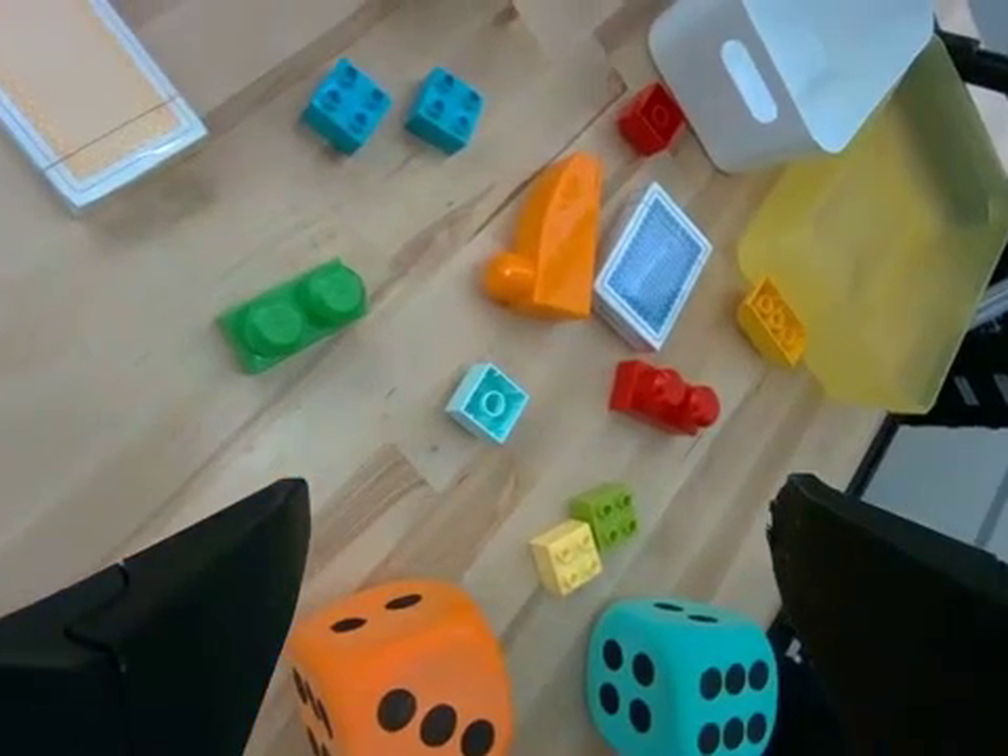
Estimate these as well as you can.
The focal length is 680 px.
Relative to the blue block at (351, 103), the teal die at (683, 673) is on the right in the image.
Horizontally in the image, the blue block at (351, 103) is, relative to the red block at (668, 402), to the left.
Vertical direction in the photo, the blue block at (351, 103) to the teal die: down.
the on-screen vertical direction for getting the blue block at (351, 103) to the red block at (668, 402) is down
